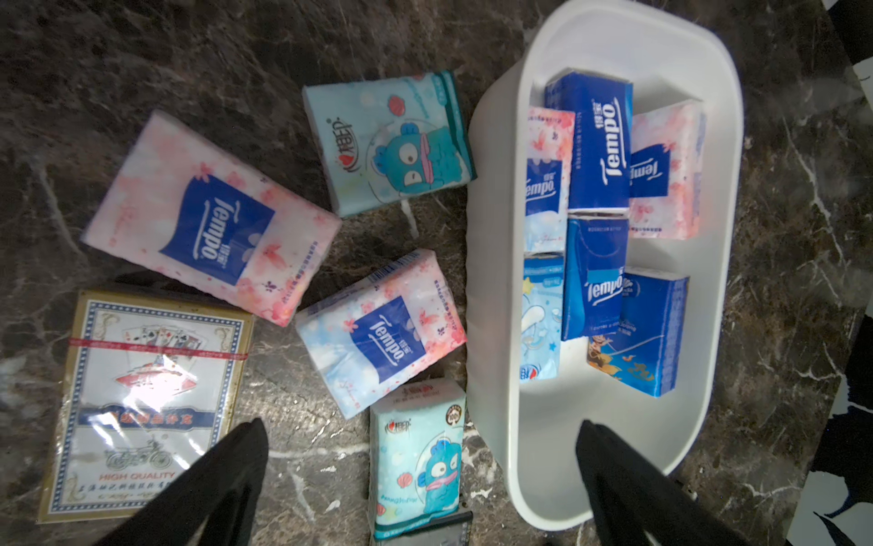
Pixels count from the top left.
In a right-to-left scan of the image, is the marble met before or after the midpoint?
Answer: After.
Sweeping across the image from its right edge, which of the teal cartoon pack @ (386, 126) or the marble would the gripper draw level with first?
Answer: The teal cartoon pack.
